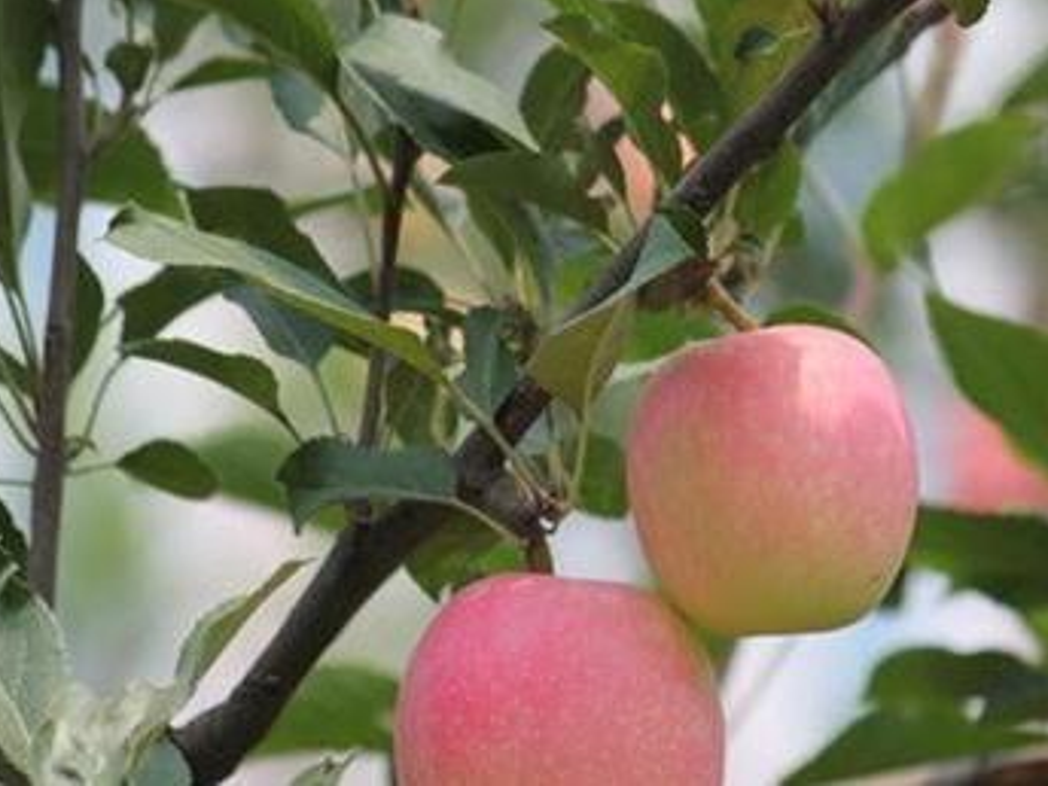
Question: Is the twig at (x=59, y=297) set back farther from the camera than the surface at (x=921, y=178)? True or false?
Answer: false

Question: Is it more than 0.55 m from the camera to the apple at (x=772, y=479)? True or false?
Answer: true

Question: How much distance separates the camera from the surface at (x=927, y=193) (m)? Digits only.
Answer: 1.60

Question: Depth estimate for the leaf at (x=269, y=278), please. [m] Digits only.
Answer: 1.15

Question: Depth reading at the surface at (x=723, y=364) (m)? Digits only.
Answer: 1.16

